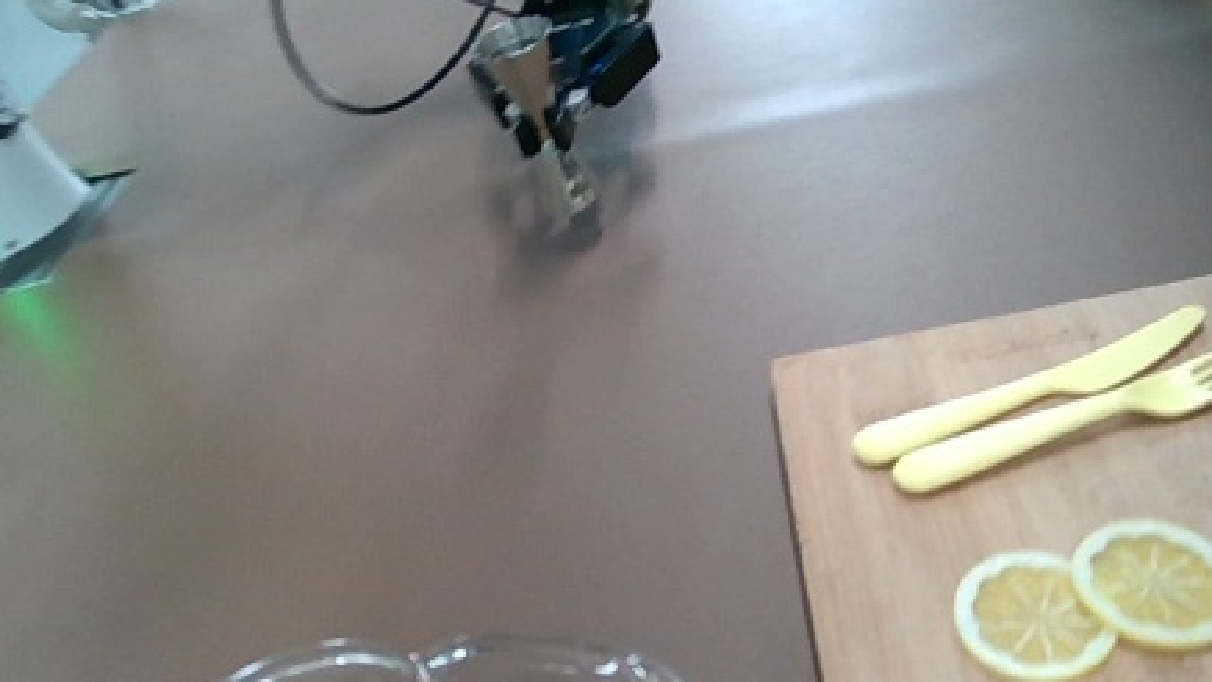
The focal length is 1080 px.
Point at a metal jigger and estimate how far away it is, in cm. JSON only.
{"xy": [517, 45], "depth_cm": 66.2}
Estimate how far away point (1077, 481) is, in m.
0.45
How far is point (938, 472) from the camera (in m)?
0.46
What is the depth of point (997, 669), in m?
0.39
